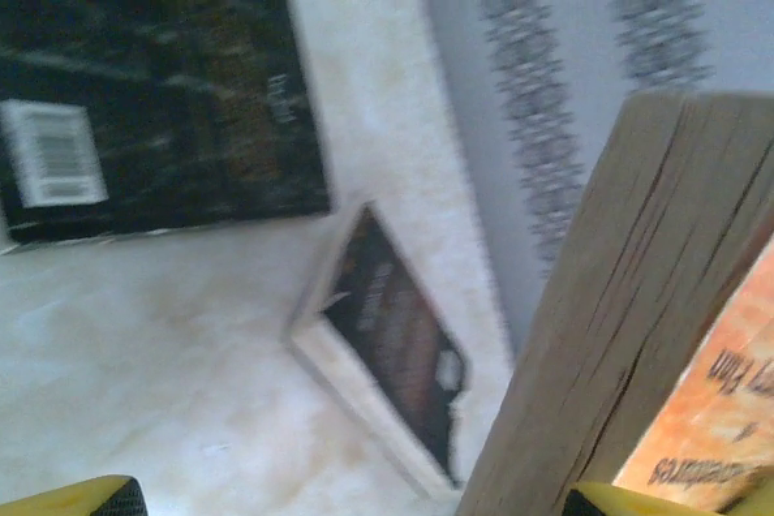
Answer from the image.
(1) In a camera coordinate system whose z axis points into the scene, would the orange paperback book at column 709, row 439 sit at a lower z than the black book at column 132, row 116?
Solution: Yes
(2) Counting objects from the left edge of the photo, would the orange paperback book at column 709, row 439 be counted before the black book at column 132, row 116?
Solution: No
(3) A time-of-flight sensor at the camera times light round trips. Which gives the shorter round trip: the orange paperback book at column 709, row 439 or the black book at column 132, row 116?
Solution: The orange paperback book
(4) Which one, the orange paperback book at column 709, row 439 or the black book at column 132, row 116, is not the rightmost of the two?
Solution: The black book
